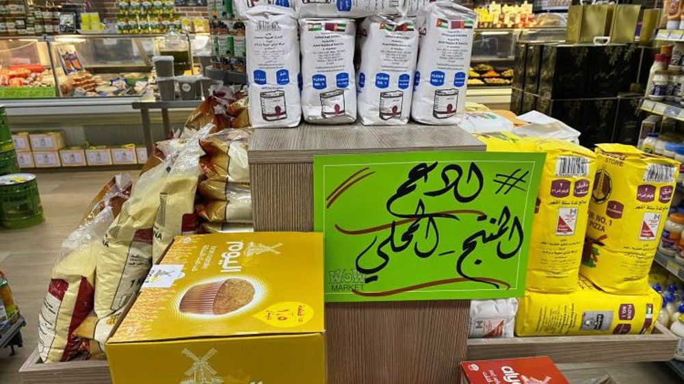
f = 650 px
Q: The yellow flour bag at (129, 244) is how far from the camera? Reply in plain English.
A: The distance between the lens and the yellow flour bag at (129, 244) is 1024 mm.
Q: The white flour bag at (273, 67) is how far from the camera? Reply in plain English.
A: The distance between the lens and the white flour bag at (273, 67) is 992 mm.
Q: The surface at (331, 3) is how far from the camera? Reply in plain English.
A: The distance between the lens and the surface at (331, 3) is 989 mm.
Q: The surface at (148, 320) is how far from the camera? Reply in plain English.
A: The distance between the lens and the surface at (148, 320) is 765 mm.
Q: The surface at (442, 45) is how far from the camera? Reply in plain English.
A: The distance between the lens and the surface at (442, 45) is 999 mm.
